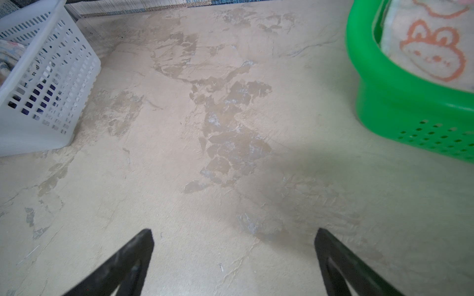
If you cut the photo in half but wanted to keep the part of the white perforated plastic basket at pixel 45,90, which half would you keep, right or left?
Left.
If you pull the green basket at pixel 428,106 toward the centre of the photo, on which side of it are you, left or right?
Left.
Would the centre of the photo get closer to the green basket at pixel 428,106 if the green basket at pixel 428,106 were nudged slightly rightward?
No.
